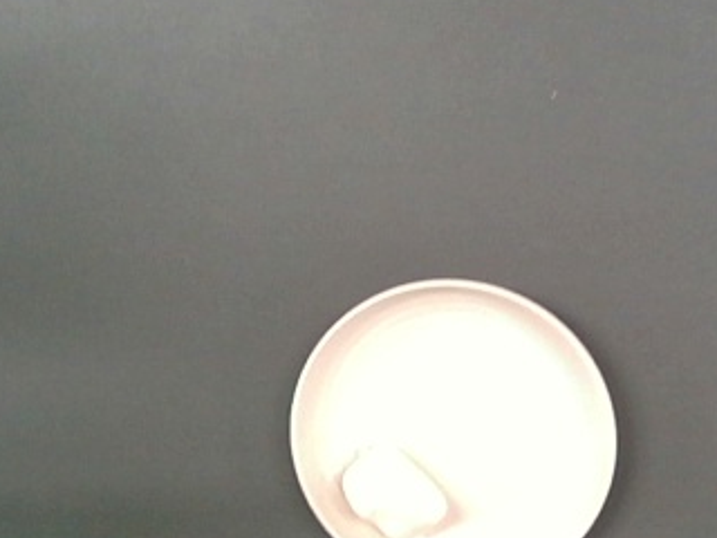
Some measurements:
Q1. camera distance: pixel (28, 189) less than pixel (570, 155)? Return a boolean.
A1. false

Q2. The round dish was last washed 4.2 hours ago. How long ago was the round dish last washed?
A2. The round dish was last washed 4.2 hours ago.

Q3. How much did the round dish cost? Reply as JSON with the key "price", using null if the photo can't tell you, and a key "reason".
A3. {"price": null, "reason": "The photo does not show what the dish cost."}

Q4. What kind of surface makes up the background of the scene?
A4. A plain dark grey surface

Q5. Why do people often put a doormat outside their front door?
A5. People use a doormat so that dirt and water can be wiped off shoes before going inside.

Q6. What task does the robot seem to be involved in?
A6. It seems to be picking up a small item or placing one on a dish.

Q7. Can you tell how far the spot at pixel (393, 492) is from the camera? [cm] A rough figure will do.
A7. The camera is 52 centimeters from the spot at pixel (393, 492).

